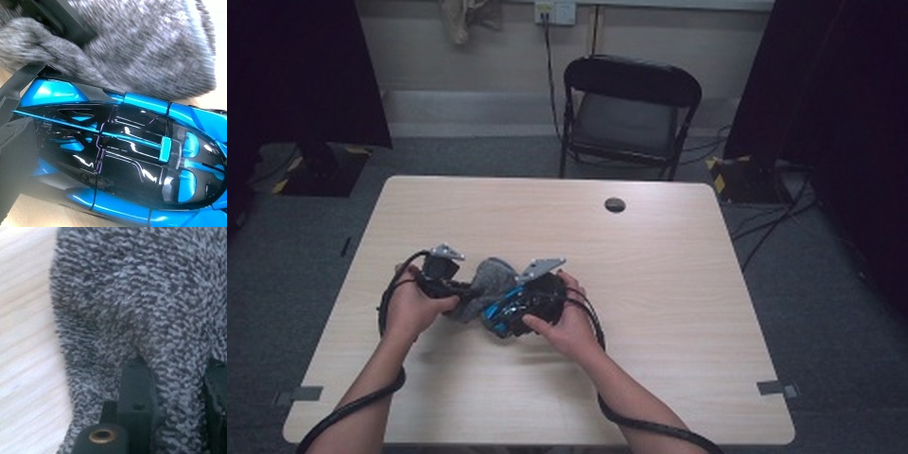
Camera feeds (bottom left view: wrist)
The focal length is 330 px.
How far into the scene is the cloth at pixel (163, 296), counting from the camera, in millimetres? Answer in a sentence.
The cloth at pixel (163, 296) sits about 90 mm away.
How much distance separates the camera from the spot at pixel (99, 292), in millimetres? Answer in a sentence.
That's 98 mm.
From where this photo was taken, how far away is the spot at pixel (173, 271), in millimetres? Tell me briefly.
Roughly 92 mm from the viewpoint.
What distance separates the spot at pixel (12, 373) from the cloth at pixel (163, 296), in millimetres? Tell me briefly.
Best guess: 71 mm.
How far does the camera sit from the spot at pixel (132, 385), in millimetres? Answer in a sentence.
The spot at pixel (132, 385) sits about 78 mm away.
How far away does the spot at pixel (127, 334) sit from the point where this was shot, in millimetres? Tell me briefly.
95 mm, roughly.
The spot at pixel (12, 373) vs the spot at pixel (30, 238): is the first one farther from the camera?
no
